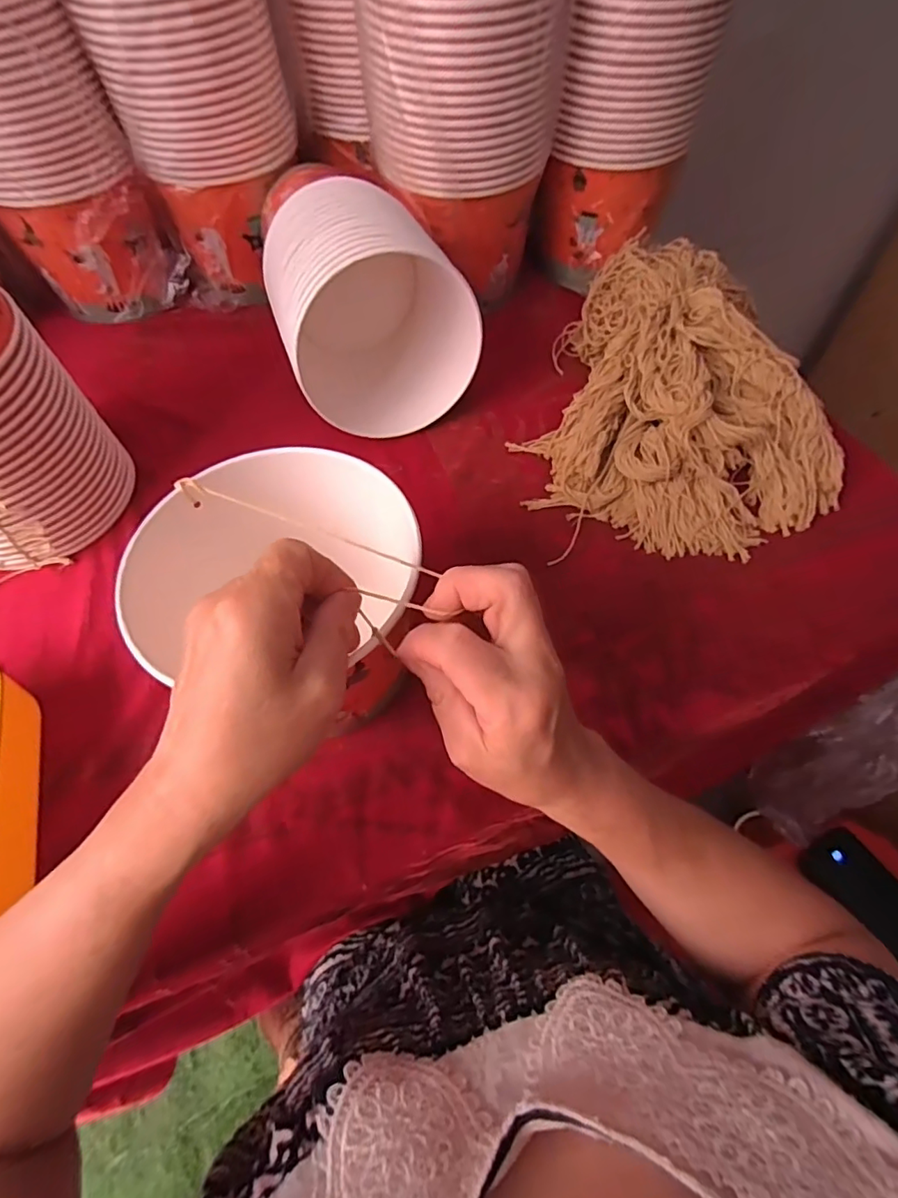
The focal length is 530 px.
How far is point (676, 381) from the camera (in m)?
0.452
